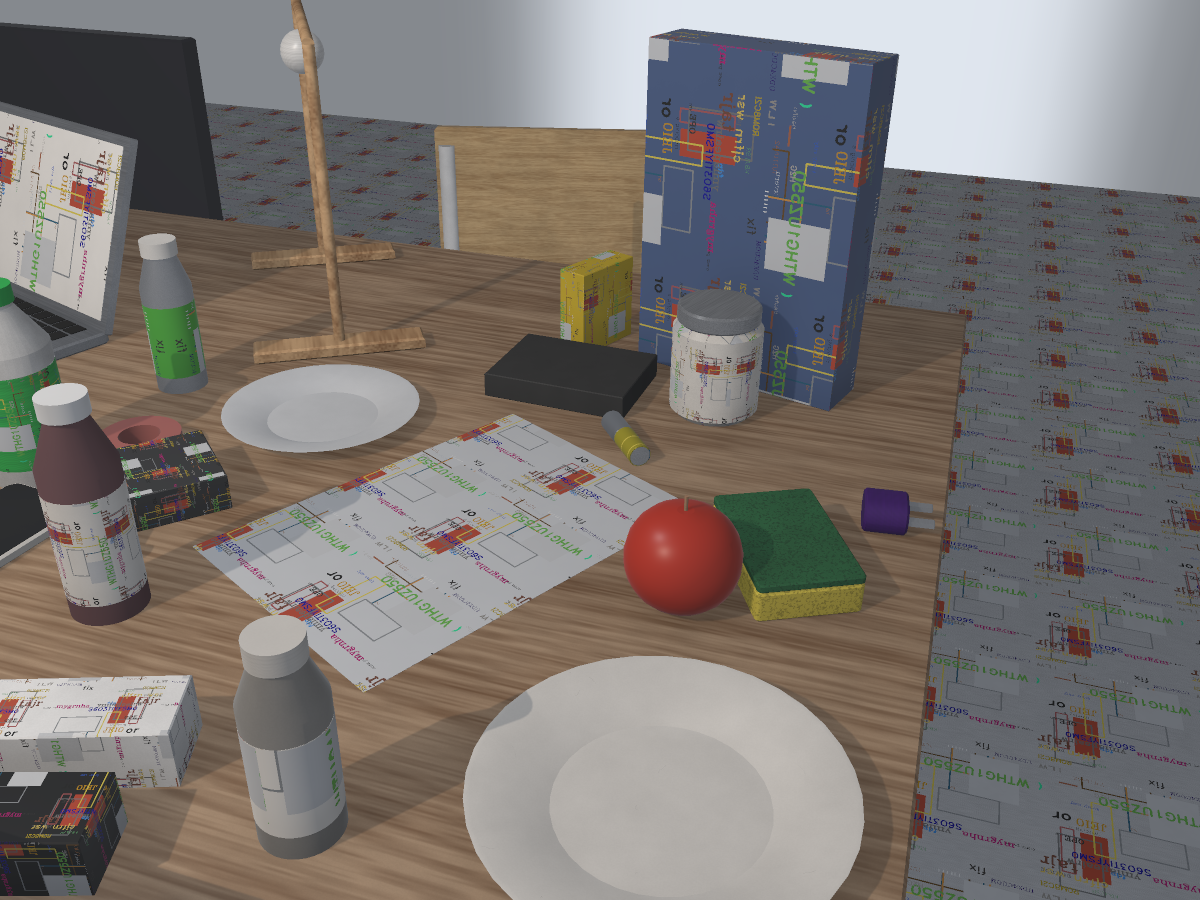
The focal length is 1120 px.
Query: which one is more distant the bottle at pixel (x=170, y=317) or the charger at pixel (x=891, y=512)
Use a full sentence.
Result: Of the bottle at pixel (x=170, y=317) and the charger at pixel (x=891, y=512), the one with the larger depth is the bottle.
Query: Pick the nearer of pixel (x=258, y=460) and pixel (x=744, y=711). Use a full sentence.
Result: Between pixel (x=258, y=460) and pixel (x=744, y=711), the lens is nearest to pixel (x=744, y=711).
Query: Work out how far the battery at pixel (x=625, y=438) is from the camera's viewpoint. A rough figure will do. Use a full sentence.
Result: In camera coordinates, the battery at pixel (x=625, y=438) has a depth of 90 centimeters.
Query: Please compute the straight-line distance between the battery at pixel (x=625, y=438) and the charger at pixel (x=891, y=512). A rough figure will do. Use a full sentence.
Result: The 3D distance between the battery at pixel (x=625, y=438) and the charger at pixel (x=891, y=512) comes to 22 centimeters.
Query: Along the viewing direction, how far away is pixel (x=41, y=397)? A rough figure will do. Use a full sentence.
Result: The estimated depth of pixel (x=41, y=397) from the camera is 66 centimeters.
